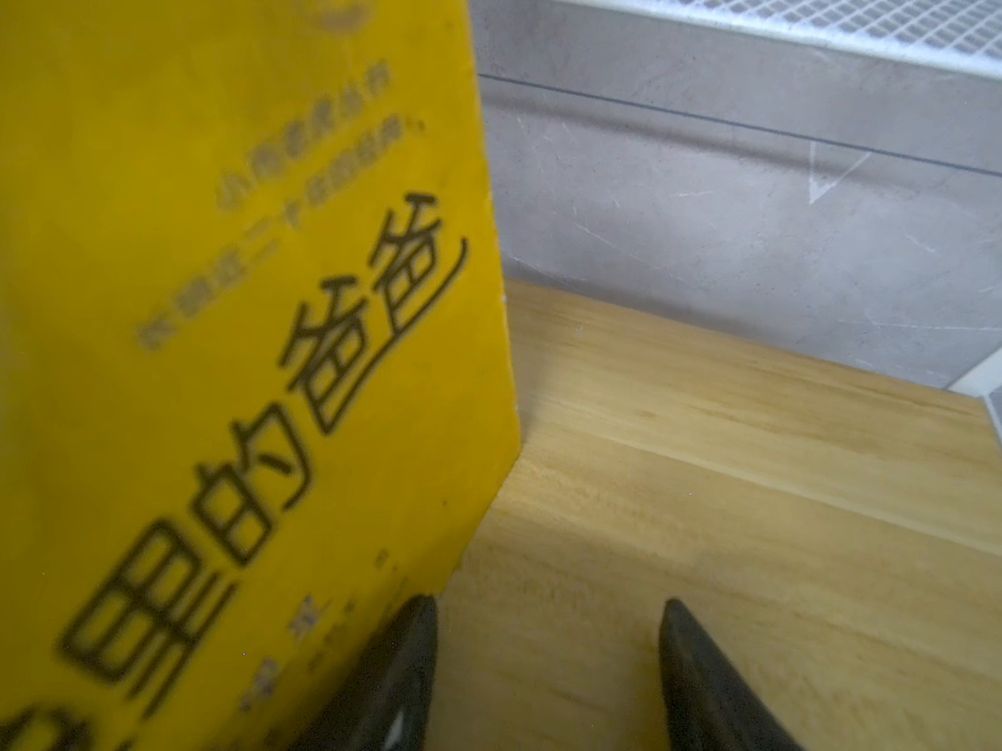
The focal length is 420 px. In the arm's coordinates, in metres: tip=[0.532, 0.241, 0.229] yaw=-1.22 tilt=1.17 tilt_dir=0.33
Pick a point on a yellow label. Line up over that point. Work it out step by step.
Yellow label: pixel (244, 429)
Spot straight below the gripper: (538, 626)
Offset right in the picture ≈ -0.037 m
Offset up in the picture ≈ 0.005 m
Picture right, in the arm's axes = (cos(yaw), sin(yaw)) = (cos(-1.22), sin(-1.22)) = (0.344, -0.939)
Picture up, in the arm's axes = (-sin(yaw), cos(yaw)) = (0.939, 0.344)
Move = offset right × picture right + offset up × picture up = -0.037 × (0.344, -0.939) + 0.005 × (0.939, 0.344) = (-0.008, 0.036) m
New position = tip + move = (0.532, 0.241) + (-0.008, 0.036) = (0.524, 0.277) m
Length of the move = √((-0.008)² + 0.036²) = 0.037 m
Lined up before the move (within 0.02 m)? 0.037 ≥ 0.02, so no
